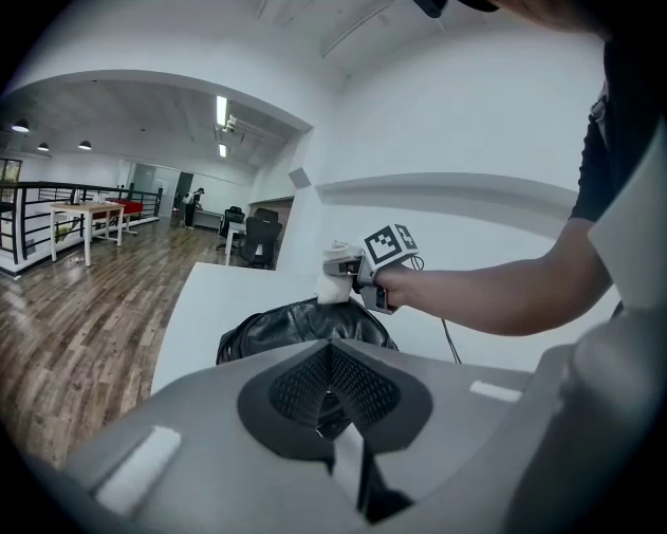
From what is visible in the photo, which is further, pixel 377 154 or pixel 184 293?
pixel 377 154

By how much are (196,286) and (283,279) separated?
40.6 cm

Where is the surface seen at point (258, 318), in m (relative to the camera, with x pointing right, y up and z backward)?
(-0.175, -0.123, -0.344)

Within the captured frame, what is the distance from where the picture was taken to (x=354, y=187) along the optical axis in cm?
124.6

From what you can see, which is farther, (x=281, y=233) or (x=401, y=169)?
(x=281, y=233)

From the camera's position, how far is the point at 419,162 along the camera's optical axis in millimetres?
695

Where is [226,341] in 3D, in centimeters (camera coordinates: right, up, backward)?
(-21.2, -15.0, -26.6)

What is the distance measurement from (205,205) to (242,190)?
1.412 metres

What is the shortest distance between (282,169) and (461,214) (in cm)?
308.2

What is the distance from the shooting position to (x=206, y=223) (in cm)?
451.7

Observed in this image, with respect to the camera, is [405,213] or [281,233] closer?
[405,213]

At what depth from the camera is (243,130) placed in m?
2.553

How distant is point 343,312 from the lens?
1.183 ft

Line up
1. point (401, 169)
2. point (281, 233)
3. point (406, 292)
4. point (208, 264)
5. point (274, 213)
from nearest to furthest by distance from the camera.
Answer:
point (406, 292) < point (208, 264) < point (401, 169) < point (274, 213) < point (281, 233)

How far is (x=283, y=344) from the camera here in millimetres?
307

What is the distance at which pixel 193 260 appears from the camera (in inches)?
89.78

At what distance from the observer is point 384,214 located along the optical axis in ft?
3.412

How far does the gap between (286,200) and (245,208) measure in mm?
3699

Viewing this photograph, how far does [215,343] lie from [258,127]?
3951 millimetres

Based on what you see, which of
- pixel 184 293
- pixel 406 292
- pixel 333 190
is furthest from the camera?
pixel 333 190

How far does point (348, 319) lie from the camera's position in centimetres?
33.7

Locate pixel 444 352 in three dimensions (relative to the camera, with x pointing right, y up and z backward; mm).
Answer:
(416, -321, -492)

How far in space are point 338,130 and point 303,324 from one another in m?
1.799
